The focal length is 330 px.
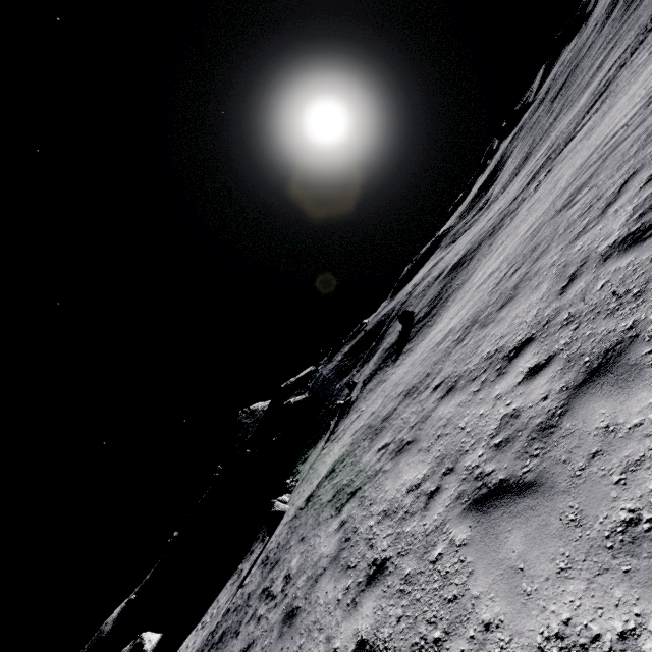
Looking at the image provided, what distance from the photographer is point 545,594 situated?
231 centimetres

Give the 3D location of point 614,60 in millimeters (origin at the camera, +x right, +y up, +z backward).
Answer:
(21083, 19372, -23797)

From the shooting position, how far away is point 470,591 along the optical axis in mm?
2928

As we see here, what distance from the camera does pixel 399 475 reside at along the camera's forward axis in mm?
6500

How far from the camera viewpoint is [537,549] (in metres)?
2.61

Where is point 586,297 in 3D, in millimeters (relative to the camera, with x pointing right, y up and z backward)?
(3708, 399, -4645)

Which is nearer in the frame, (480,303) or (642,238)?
(642,238)

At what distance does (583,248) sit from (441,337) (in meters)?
7.74

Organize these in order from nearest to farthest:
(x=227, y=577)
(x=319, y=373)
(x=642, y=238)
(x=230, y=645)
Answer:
(x=642, y=238) → (x=230, y=645) → (x=227, y=577) → (x=319, y=373)

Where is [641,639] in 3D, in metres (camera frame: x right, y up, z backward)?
(1.65, -1.64, -1.70)

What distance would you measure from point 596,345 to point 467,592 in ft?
9.55

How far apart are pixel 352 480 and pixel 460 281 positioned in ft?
52.7

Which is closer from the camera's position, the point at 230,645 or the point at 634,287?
the point at 634,287

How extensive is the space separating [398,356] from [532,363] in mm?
18598

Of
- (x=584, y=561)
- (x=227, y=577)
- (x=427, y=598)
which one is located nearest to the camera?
(x=584, y=561)

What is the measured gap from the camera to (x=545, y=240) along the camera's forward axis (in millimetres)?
8633

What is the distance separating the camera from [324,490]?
507 inches

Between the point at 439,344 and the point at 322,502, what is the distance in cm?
724

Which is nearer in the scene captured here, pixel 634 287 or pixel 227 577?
pixel 634 287

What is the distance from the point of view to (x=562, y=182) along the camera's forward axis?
13266 mm

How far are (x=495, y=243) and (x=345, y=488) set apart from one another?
54.6ft

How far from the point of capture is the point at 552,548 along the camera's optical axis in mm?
2494

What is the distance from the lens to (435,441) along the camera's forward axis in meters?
6.03
